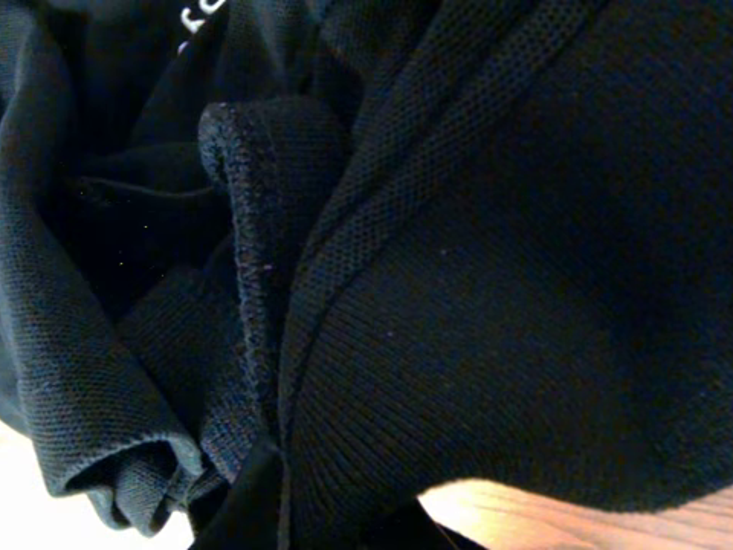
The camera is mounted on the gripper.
Need depth of point x=332, y=165 from the camera.
Approx. 115 millimetres
Is point x=330, y=495 in front of point x=197, y=158, as seen from the camera? Write 1 for yes and 0 for no.
1
Work out whether point x=144, y=90 or point x=466, y=179 is the more distant one.
Point x=144, y=90
Find the depth of point x=100, y=177.
Approx. 164 millimetres
Estimate how far from the lens point x=413, y=266 is.
Approx. 104 millimetres
Estimate the true distance between point x=197, y=158 and point x=100, y=177.
Approx. 39 millimetres
